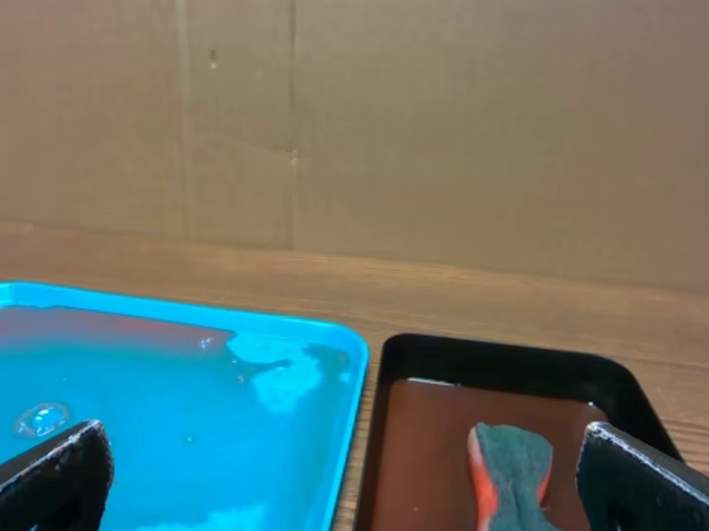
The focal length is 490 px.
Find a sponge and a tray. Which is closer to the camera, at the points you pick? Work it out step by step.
Sponge: at (508, 452), depth: about 31.8 cm
Tray: at (26, 358), depth: about 41.7 cm
Compare the depths: 31.8 < 41.7
Closer to the camera: sponge
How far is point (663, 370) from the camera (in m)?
0.45
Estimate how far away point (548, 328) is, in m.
0.50
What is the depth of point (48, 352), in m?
0.43
